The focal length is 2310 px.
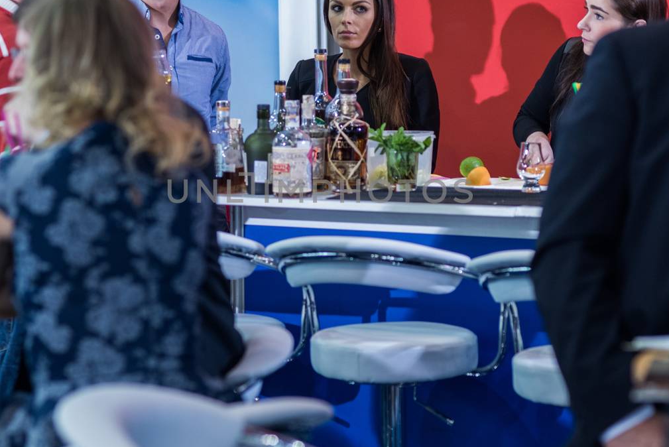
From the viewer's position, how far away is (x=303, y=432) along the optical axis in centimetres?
437

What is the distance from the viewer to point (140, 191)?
3556mm

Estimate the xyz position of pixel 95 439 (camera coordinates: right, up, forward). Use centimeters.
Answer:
(-28, -25, 270)

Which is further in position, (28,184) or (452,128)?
(452,128)

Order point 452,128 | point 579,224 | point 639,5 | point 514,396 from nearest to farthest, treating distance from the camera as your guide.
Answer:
1. point 579,224
2. point 514,396
3. point 639,5
4. point 452,128

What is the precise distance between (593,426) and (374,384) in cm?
258

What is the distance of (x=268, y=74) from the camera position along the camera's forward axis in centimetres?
1059

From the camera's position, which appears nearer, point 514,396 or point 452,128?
point 514,396

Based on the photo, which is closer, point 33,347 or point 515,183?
point 33,347

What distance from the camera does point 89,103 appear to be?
3.63 meters

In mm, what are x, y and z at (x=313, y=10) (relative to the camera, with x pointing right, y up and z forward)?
(-96, 959, 10439)

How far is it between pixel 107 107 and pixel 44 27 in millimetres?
191

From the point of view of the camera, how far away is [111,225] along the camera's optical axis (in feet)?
11.5

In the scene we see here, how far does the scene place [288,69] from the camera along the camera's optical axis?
10.5m

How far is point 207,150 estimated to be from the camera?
159 inches

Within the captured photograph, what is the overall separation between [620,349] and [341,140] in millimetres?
3220

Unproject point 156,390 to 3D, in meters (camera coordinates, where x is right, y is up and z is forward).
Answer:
(-0.23, -0.22, 3.02)

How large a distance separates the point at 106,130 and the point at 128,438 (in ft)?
2.73

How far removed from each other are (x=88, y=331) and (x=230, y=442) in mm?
594

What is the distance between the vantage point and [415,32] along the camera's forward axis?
35.3ft

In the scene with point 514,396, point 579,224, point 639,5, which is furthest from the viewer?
point 639,5

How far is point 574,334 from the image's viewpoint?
3283 millimetres

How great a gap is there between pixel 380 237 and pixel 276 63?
14.4 ft
